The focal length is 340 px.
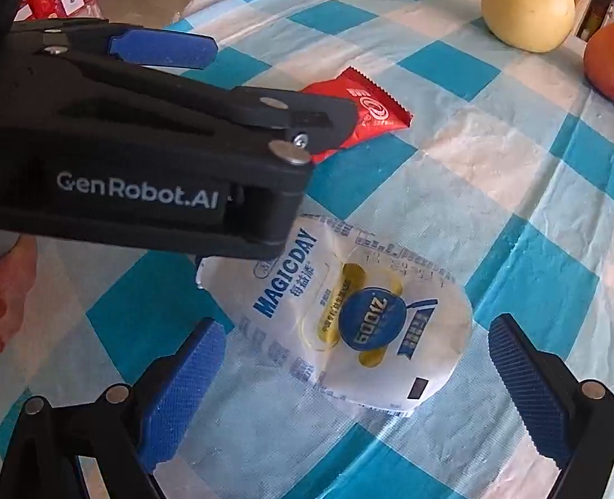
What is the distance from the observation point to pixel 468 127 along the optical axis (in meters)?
0.162

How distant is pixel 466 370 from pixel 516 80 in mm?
195

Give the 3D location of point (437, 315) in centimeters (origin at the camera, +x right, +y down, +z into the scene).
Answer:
(3.9, 2.1, 9.9)

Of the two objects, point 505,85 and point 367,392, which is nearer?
point 367,392

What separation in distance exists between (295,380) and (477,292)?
0.252ft

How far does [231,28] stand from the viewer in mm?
235

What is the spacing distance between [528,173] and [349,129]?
0.105 meters

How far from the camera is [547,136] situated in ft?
0.513

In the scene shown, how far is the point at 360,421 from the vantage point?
4.20 inches

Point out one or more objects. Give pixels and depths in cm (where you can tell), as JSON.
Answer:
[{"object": "white MAGICDAY pouch", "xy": [357, 313], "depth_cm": 11.0}, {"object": "red wrapper", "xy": [363, 114]}]

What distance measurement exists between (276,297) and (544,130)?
178mm

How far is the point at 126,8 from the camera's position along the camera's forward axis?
5.040 ft

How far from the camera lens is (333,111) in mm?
99

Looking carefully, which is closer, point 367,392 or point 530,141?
point 367,392

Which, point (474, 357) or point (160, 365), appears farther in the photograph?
point (474, 357)

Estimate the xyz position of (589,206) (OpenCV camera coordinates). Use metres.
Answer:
(0.145, -0.020, 0.133)

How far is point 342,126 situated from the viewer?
10.5cm

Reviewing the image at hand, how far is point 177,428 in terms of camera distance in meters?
0.078
